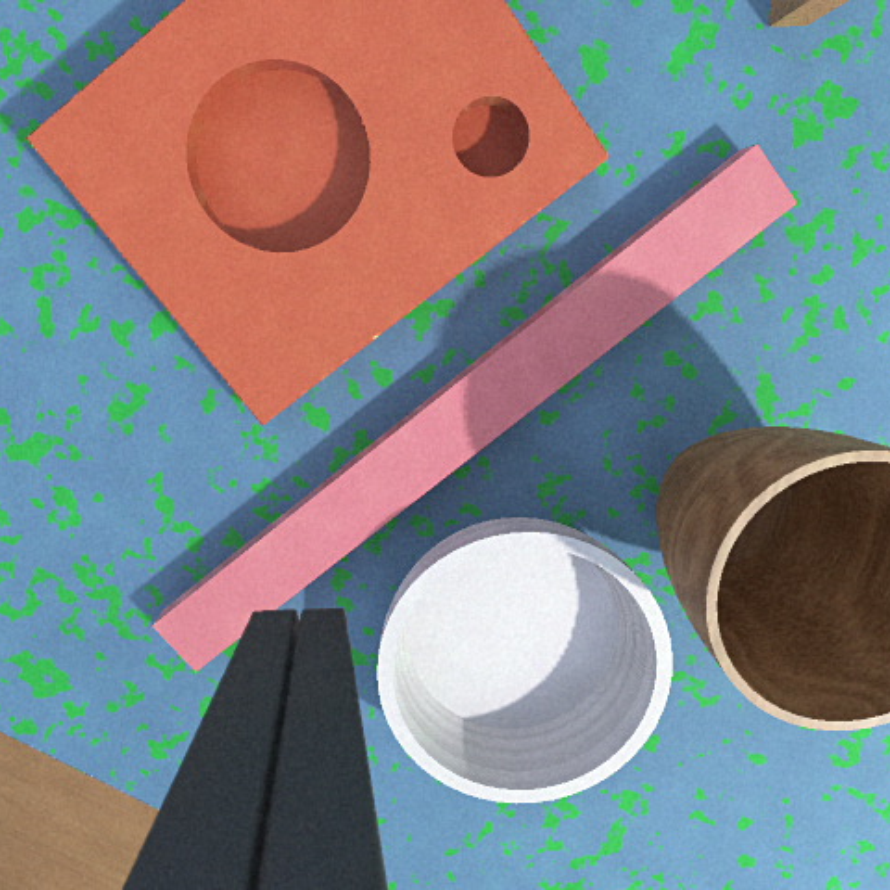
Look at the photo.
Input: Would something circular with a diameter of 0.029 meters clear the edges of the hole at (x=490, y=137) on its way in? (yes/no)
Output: no
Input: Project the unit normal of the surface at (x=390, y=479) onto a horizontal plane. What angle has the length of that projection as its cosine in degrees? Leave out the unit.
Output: 90
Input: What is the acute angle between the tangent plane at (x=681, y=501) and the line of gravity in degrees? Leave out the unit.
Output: 8
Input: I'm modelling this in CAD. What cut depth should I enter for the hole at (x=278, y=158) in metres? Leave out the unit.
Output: 0.010
